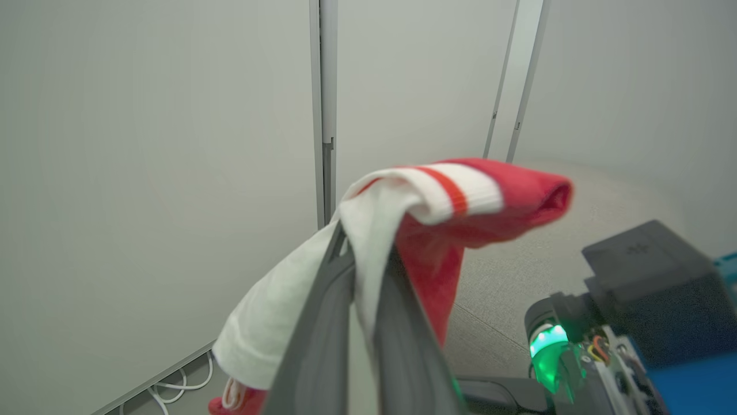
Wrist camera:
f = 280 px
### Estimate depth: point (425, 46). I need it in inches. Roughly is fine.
34 in

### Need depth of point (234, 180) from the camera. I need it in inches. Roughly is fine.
23 in

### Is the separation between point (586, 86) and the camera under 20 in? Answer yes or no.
No

